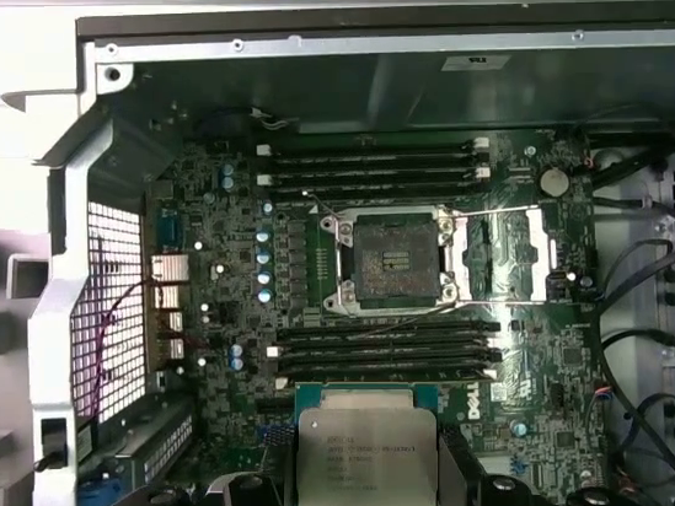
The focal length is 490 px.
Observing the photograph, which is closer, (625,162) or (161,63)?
(161,63)

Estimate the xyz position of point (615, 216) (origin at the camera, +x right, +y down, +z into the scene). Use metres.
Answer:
(0.207, -0.027, 0.362)

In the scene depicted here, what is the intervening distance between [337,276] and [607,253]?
0.203m

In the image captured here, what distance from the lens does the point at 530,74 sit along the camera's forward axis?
0.253 meters

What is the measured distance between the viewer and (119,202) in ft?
0.893

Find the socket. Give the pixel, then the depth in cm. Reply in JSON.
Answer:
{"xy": [391, 263], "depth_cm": 34.0}

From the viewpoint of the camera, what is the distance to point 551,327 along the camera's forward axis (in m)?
0.344

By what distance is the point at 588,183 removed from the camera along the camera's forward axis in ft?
1.141

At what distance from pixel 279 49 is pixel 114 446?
0.202 meters

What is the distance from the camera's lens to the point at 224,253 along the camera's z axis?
0.340 meters

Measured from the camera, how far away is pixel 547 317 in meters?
0.344

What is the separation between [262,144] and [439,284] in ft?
0.515

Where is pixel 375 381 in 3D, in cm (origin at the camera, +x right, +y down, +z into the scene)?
(2.6, 8.8, 33.4)

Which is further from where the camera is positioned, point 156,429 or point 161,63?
point 156,429

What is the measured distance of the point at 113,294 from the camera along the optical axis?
0.257 meters

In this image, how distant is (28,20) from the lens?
191 mm

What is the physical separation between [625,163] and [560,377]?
16.4 centimetres

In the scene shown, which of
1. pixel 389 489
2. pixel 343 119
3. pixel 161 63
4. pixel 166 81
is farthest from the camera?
pixel 343 119
